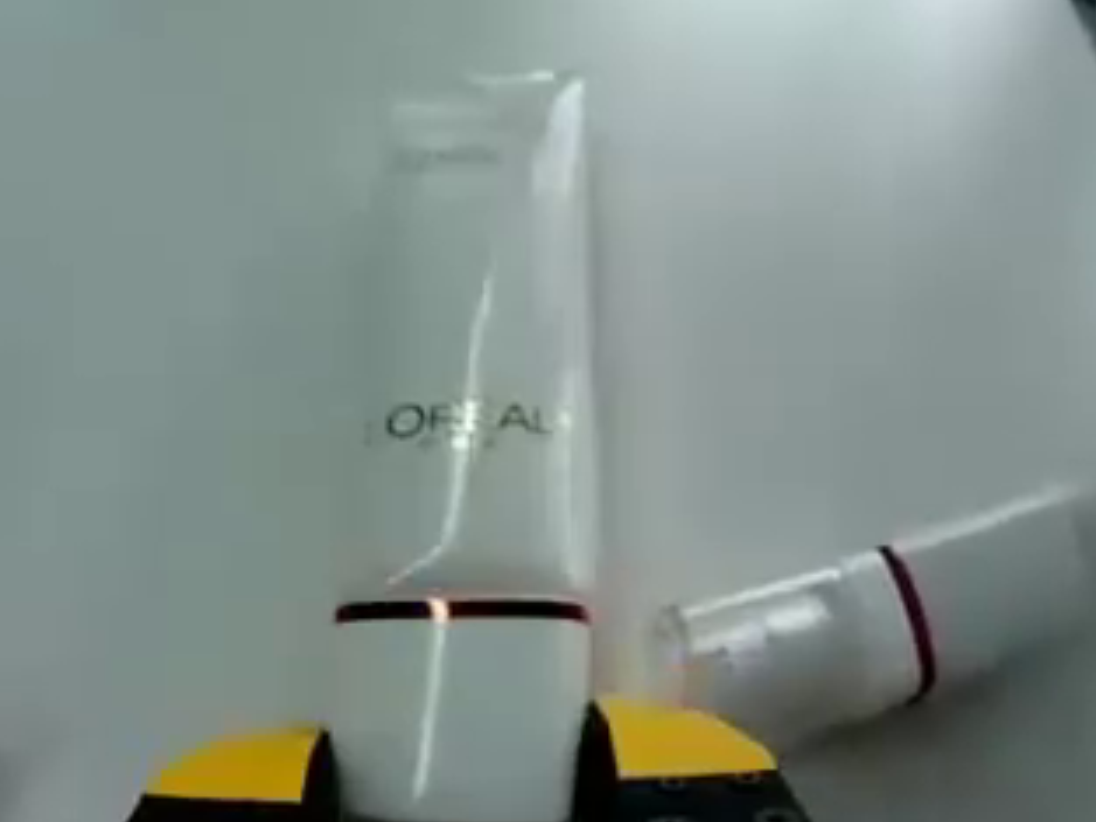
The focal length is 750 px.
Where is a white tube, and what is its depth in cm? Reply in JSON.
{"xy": [460, 694], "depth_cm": 9.9}
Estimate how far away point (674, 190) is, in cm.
20.1
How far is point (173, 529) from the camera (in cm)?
14.9
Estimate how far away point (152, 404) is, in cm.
16.9
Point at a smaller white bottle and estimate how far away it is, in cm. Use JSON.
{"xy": [810, 655], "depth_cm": 10.1}
